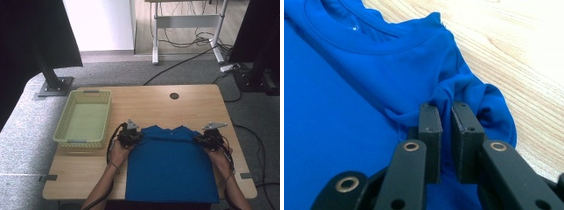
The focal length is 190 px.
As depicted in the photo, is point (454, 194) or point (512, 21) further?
point (512, 21)

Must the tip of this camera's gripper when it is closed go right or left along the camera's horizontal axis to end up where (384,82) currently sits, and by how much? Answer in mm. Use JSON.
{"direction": "left", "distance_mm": 35}

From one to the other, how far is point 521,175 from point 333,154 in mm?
90

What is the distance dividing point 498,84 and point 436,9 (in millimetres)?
97

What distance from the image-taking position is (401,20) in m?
0.174

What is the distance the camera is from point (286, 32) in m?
0.180

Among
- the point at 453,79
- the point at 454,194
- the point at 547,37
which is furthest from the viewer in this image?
the point at 547,37

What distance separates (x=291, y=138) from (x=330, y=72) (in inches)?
2.29

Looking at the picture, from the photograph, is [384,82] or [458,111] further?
[384,82]

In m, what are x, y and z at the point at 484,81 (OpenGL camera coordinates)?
(0.042, 0.016, -0.132)

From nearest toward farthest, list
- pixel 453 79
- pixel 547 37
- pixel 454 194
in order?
pixel 454 194 < pixel 453 79 < pixel 547 37

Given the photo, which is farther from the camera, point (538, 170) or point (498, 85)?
point (498, 85)

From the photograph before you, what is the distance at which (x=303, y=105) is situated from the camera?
0.129 metres

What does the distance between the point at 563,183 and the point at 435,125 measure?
0.047m

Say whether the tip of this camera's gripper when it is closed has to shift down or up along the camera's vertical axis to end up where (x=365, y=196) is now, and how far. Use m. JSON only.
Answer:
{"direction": "down", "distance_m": 0.017}

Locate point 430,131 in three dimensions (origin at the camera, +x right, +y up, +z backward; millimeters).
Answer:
(3, -11, -76)

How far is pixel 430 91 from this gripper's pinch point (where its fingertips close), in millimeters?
18

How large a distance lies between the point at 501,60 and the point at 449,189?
0.103 m

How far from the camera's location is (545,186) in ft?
0.166

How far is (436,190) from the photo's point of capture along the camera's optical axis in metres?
0.086

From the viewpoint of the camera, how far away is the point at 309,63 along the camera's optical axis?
16.0cm

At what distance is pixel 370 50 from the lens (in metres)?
0.145

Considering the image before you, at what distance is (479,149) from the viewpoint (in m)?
0.075

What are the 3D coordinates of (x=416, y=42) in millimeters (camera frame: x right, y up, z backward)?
(-6, 47, -143)

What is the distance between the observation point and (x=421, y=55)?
13.4cm

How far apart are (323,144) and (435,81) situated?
7.4cm

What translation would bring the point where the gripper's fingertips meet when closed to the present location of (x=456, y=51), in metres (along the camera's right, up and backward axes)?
(0.013, 0.046, -0.019)
